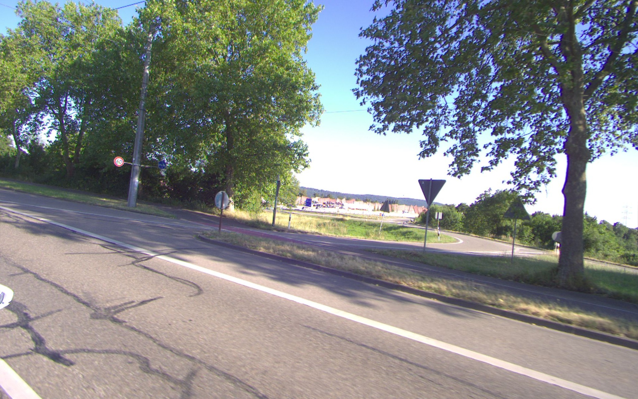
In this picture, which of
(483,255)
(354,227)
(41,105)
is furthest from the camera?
(354,227)

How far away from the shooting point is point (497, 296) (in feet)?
23.0

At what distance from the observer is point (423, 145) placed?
12874 mm

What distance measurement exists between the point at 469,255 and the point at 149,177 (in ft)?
94.2

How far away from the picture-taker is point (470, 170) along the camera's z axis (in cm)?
1388

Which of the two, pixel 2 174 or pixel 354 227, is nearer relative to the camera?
pixel 2 174

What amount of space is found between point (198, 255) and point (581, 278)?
34.6 ft

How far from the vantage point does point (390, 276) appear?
7.53m

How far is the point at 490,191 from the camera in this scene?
67.7m

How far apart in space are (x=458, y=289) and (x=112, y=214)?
54.9 feet

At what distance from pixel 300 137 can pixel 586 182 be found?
70.0ft

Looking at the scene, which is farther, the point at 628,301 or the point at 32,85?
the point at 32,85

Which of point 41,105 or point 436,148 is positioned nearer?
point 436,148

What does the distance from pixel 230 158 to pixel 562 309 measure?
70.1ft

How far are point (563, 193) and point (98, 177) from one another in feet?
128

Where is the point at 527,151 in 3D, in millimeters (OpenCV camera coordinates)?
(7804, -2067, 12386)

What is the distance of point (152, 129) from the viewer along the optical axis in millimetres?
26432

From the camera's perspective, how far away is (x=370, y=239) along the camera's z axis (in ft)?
76.1

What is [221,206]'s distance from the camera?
1121 centimetres

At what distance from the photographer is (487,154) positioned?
1106 centimetres

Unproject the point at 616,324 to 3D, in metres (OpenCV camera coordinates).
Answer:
(5.22, 1.97, 5.78)

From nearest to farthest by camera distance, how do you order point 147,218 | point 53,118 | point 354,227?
point 147,218
point 53,118
point 354,227

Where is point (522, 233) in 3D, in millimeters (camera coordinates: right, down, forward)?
(30586, 3714, 49543)
